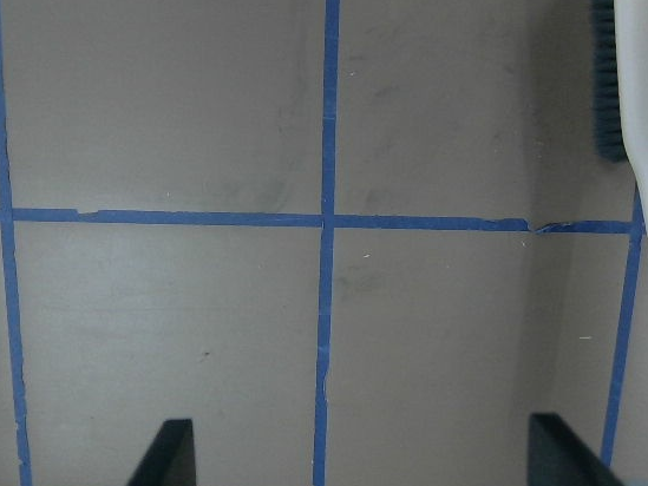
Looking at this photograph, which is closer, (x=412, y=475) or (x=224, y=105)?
(x=224, y=105)

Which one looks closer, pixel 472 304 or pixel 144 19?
pixel 144 19

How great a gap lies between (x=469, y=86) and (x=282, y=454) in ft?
1.08

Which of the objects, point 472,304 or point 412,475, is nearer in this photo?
point 472,304

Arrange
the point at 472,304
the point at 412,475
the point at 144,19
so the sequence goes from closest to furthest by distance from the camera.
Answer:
the point at 144,19 < the point at 472,304 < the point at 412,475

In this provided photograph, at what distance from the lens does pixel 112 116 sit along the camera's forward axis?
15.77 inches

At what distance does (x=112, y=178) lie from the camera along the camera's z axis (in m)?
0.41

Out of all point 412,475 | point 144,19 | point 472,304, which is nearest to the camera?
point 144,19

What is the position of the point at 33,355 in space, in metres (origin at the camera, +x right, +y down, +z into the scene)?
(-0.234, 0.091, 0.440)

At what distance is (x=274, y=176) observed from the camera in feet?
1.35

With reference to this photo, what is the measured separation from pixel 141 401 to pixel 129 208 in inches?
6.30

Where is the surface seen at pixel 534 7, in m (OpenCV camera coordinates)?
(0.151, -0.169, 0.387)

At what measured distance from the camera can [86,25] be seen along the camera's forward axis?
386 millimetres

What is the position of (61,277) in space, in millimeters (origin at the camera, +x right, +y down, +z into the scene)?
(-205, 27, 427)

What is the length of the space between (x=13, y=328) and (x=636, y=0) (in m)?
0.51

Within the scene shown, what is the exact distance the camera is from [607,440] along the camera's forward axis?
1.509 ft

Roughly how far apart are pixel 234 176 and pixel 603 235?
28.8 centimetres

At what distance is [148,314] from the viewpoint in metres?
0.43

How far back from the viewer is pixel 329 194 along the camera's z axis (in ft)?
1.36

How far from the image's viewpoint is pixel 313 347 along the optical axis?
44.1 centimetres

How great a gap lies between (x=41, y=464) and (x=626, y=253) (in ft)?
1.66

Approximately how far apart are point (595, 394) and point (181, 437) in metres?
0.41

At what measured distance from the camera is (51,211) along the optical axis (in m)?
0.41
